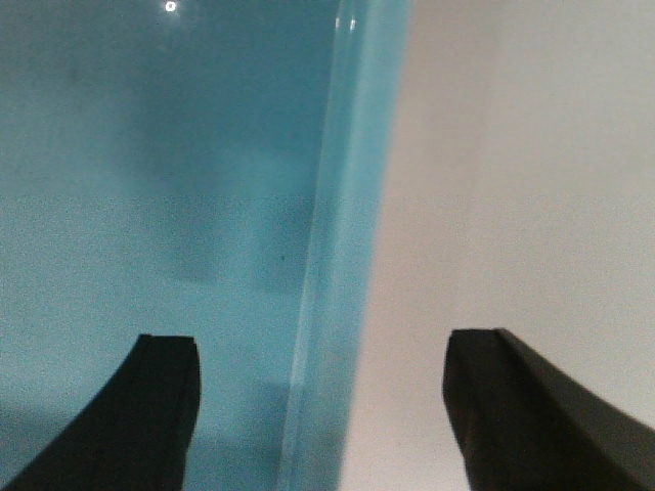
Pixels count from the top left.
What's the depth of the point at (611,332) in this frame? Roughly 18.7 cm.
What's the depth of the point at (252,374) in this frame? Roughly 16.0 cm.
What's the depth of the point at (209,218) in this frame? Roughly 15.8 cm.
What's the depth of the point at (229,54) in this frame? Roughly 15.6 cm.
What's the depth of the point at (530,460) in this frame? Roughly 7.5 cm.
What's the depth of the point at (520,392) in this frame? Roughly 9.1 cm.
